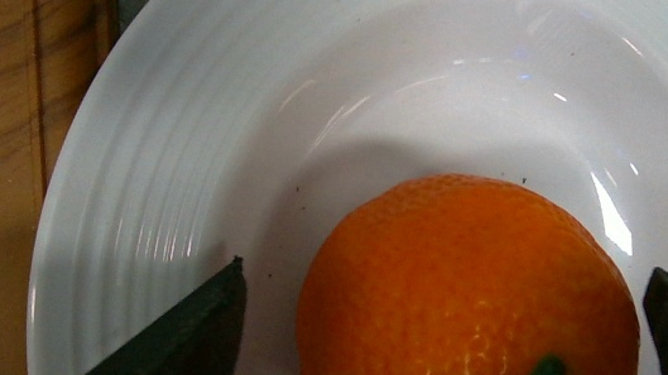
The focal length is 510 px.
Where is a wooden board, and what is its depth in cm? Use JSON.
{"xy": [30, 134], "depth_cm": 10.9}
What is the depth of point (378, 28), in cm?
12.3
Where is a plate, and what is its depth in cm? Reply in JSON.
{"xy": [154, 134], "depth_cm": 10.0}
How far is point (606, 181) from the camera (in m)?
0.160
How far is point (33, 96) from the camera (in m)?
0.108
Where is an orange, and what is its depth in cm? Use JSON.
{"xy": [465, 331], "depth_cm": 8.4}
